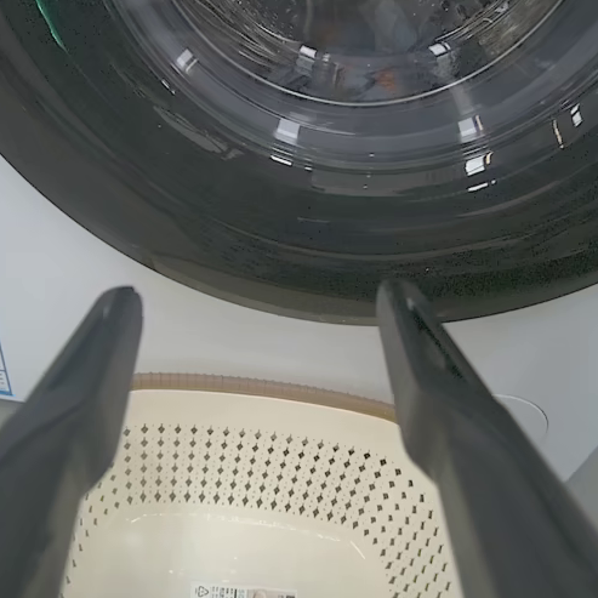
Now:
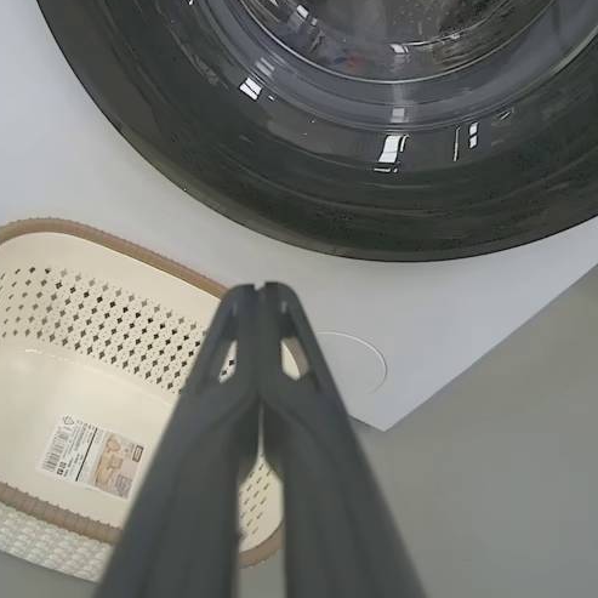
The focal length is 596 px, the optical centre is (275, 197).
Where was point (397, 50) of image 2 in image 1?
[437, 51]
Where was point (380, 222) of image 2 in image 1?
[490, 264]
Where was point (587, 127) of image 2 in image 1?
out of view
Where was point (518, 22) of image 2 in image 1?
out of view
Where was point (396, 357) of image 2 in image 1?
[559, 397]
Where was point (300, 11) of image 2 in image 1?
[305, 52]
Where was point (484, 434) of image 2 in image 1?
out of view
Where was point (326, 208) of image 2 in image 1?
[419, 268]
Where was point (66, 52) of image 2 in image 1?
[59, 198]
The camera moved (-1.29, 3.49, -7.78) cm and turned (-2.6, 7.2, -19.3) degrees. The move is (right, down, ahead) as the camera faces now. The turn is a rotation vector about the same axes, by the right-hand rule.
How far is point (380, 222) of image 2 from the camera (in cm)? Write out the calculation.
Same point in image 1: (490, 264)
Lens distortion: small
Without the rotation = (490, 264) rotated by (2.6, -7.2, 19.3) degrees = (381, 288)
Disparity in y = 288 − 222 = 66 px
Pixels from centre = 288 − 197 = 91 px
Depth = (focal length × move down − pixels from centre × move ahead) ÷ disparity = (596 × 3.49 − 91 × (-7.78)) ÷ 66 = (2080.04 − (-707.98)) ÷ 66 = 2788.02 ÷ 66 = 42.2 cm
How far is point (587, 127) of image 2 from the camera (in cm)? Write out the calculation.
Same point in image 1: out of view, so can't triangulate
Depth by eye ≈ 37.3 cm
